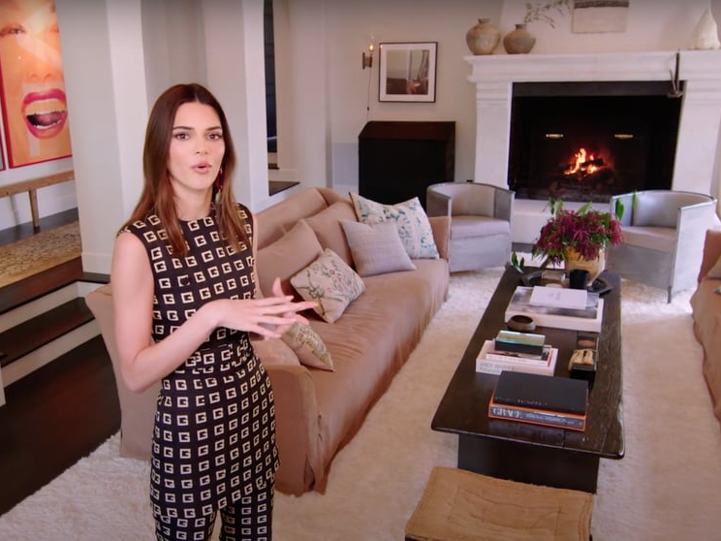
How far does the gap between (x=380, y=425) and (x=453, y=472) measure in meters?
1.09

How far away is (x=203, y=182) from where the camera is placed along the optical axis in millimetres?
1551

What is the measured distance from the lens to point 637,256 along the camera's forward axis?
16.6 feet

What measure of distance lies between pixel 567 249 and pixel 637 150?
3421 millimetres

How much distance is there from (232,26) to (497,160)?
8.77ft

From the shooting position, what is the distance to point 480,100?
22.0ft

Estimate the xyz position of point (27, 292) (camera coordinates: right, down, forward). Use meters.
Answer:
(-1.99, 0.13, 4.42)

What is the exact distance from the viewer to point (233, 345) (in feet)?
5.29

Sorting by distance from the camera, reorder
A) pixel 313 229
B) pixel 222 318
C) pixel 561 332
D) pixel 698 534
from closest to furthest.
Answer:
pixel 222 318 → pixel 698 534 → pixel 561 332 → pixel 313 229

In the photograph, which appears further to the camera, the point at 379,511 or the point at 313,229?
the point at 313,229

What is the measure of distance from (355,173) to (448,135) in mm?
1270

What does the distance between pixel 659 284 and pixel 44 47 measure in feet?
17.3

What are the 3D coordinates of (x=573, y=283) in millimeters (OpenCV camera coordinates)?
(1166, 72, 3985)

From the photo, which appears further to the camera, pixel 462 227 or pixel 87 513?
pixel 462 227

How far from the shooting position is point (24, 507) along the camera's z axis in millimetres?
2784

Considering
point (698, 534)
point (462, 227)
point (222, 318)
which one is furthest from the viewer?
point (462, 227)

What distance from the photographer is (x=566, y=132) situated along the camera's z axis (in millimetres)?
7047

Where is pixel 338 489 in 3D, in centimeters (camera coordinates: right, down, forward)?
(-9, 86, 288)

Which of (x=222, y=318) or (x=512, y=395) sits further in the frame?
(x=512, y=395)

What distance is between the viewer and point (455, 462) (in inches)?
121

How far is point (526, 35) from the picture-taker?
639 cm

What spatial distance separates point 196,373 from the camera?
1.57 meters

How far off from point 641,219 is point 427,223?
171 cm
